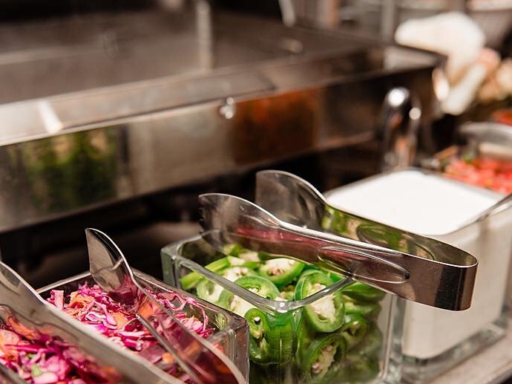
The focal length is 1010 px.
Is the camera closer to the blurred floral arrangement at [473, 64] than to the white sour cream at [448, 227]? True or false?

False.

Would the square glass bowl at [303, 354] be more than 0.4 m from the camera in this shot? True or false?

True.

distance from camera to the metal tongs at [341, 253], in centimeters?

49.8 cm from the camera.

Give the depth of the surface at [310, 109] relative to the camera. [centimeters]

I'd say 72.2 cm.

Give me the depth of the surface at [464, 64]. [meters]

0.878 m, roughly.

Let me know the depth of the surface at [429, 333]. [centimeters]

I'd estimate 56.8 cm.

